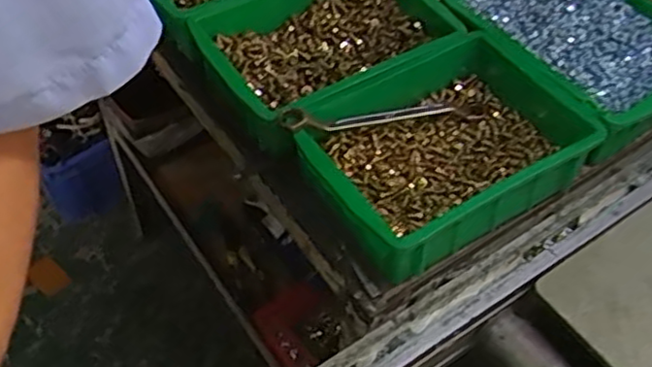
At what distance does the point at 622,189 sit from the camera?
69.9 centimetres

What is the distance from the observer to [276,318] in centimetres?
100.5

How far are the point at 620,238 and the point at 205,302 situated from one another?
0.928 meters

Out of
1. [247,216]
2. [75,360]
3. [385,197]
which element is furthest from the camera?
[75,360]

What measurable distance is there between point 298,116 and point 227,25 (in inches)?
8.05

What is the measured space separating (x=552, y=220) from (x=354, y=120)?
0.212 metres

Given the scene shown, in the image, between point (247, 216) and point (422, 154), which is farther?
point (247, 216)

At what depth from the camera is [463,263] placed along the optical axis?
64.1 cm

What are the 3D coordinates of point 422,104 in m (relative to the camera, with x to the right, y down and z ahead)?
(0.096, -0.079, 0.696)

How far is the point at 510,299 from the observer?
62.8 centimetres

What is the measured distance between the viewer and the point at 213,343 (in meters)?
1.365

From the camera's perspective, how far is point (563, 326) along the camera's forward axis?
0.616 metres

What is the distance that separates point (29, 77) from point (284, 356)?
74.9 cm

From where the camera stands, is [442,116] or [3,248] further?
[442,116]

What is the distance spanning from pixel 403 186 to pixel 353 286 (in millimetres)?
115

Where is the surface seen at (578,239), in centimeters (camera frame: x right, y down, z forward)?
(23.9, 5.3, 65.9)

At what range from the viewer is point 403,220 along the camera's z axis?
2.071 ft

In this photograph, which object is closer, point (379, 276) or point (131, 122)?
point (379, 276)

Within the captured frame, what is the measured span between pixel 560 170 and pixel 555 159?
0.092 feet

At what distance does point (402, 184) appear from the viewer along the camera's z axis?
662 mm

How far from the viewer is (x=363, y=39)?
0.781m

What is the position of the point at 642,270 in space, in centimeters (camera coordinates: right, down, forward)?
(29.0, 7.9, 63.8)

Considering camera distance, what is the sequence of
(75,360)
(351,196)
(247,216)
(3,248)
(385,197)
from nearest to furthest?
(3,248)
(351,196)
(385,197)
(247,216)
(75,360)
